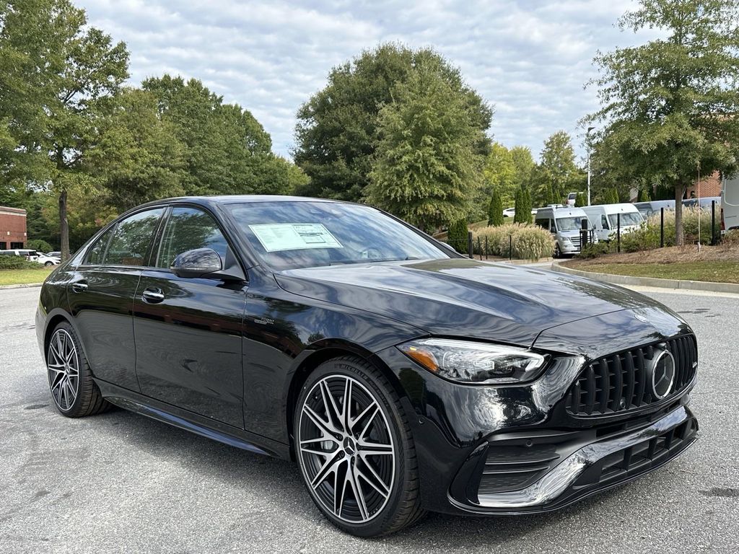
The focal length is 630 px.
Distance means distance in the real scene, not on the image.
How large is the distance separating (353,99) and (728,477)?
47357 mm

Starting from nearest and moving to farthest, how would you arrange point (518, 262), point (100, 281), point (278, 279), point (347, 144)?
point (278, 279) → point (100, 281) → point (518, 262) → point (347, 144)

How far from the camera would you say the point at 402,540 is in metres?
2.69

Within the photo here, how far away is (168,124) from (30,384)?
151 ft

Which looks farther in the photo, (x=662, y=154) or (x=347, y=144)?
(x=347, y=144)

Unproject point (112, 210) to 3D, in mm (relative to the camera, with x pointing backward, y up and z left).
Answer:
(-51062, 5420, 20831)

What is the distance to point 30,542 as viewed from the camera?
9.36 feet

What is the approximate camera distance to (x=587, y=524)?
275 cm

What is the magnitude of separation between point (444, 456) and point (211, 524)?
49.5 inches

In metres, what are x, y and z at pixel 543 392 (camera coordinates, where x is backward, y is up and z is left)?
(-2.37, -0.44, -0.66)

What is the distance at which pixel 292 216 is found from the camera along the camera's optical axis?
3.86 meters

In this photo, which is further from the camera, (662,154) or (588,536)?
(662,154)

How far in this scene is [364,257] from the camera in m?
3.71

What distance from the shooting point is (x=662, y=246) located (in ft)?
67.9

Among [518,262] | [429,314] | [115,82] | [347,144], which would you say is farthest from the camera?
[347,144]

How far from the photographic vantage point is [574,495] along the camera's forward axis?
7.90 feet

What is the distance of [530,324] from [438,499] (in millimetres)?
782

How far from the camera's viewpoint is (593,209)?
30406mm

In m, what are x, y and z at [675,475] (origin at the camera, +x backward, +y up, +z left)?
(-3.27, -1.03, -1.59)

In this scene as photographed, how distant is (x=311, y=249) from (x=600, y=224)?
28.7 meters

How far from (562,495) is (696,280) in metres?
12.7

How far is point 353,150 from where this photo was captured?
1849 inches

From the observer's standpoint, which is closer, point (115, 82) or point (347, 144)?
point (115, 82)
